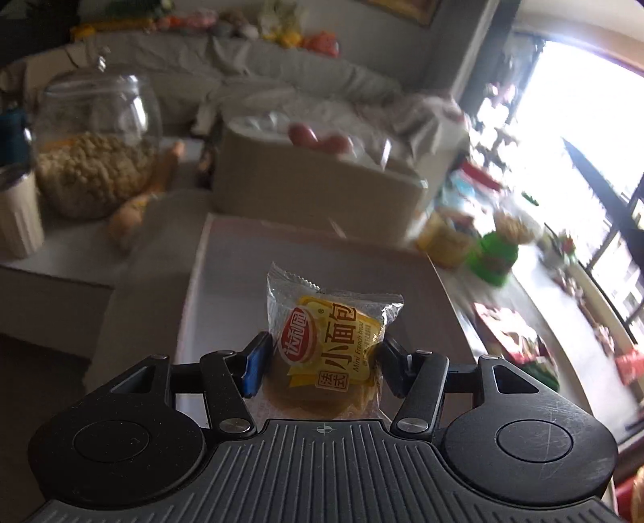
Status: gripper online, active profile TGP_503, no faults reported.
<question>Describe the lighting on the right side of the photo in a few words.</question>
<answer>Bright, overexposed window light</answer>
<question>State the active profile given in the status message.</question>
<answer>TGP_503</answer>
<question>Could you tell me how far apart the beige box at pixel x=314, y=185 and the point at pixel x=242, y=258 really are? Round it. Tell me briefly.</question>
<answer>About 4 inches apart.</answer>
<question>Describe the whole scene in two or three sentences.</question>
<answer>A black gripper with blue parts is closed around a clear packet with a yellow and red label, above a shallow pale tray. Behind it are a glass jar of nut-like pieces, a pale bin with reddish round items on top, and more jars on a counter. A bright window is on the right.</answer>
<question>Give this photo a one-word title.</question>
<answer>Grasp</answer>
